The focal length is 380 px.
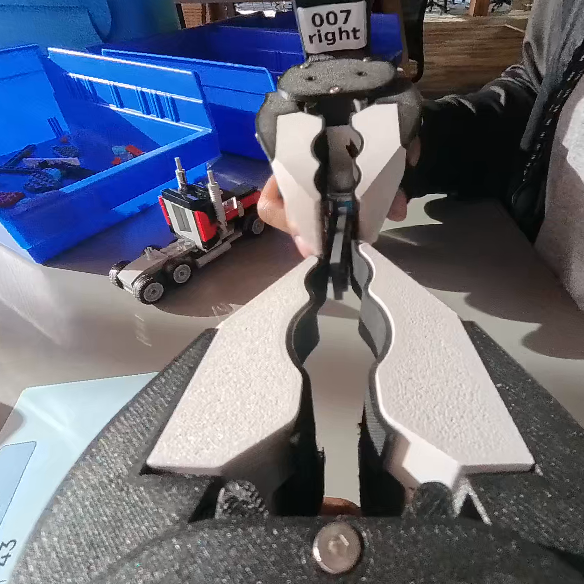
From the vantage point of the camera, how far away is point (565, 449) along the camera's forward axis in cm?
6.1

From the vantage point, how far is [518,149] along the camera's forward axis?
1.041ft

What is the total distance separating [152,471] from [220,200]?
24.4 cm

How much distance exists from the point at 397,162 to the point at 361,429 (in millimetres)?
136

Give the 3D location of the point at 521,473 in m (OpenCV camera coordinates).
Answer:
(0.039, 0.031, 0.059)

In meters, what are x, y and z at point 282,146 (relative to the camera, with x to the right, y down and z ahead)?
(-0.003, -0.076, 0.199)

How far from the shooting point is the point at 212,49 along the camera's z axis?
2.076 ft

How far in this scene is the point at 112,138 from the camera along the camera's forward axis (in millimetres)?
511

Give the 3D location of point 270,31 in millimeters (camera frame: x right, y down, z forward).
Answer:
(-26, -387, 568)

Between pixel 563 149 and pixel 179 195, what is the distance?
280 mm

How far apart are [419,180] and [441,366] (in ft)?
0.96

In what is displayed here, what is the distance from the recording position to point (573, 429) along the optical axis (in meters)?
0.06

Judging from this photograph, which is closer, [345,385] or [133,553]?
[133,553]

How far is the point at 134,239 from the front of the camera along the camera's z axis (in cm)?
35.4

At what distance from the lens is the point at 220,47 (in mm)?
626

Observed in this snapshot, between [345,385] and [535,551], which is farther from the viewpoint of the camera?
[345,385]

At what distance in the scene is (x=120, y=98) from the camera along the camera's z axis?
460 mm

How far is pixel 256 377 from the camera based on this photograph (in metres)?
0.08

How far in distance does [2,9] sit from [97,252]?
42.1cm

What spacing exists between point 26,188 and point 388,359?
481 mm
